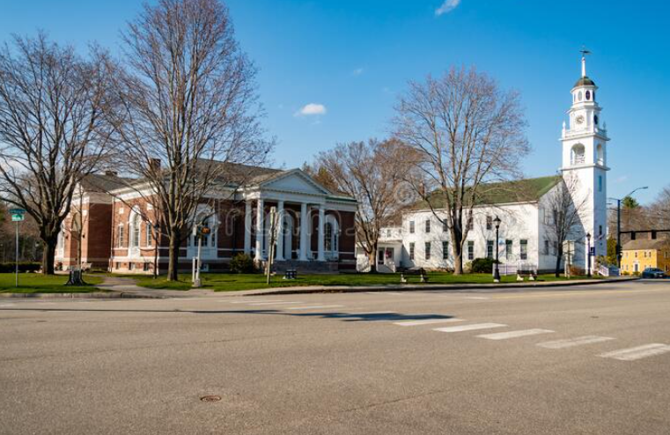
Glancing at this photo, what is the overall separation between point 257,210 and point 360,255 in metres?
26.9

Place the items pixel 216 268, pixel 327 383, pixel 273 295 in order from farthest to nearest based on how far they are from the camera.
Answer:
pixel 216 268
pixel 273 295
pixel 327 383

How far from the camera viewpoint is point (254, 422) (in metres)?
5.51

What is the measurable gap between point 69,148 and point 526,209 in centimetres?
4593

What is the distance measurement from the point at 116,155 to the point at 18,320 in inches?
712

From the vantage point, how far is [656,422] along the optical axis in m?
5.95

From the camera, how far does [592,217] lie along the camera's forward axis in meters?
65.2

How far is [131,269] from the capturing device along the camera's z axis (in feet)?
146

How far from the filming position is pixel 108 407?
5826 mm

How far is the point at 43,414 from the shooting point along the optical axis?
5.54 metres

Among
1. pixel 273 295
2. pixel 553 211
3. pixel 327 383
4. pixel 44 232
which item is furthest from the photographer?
pixel 553 211

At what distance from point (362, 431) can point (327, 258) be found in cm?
4512

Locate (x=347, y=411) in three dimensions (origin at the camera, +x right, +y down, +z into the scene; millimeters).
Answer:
(127, 2008, 5940)

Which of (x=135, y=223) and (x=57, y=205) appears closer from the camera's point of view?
(x=57, y=205)

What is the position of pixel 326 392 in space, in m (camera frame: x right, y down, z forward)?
(-0.10, 2.04, 6.69)

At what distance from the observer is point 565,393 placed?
7.04 meters

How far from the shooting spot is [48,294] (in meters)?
21.3

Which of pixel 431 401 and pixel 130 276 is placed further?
pixel 130 276

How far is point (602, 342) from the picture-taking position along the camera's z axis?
11.4 m

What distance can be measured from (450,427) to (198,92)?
89.4 ft

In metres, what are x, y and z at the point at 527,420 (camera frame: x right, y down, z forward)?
(1.96, 2.06, 5.84)

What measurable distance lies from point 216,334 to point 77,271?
17.9m

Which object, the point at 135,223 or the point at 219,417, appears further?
the point at 135,223
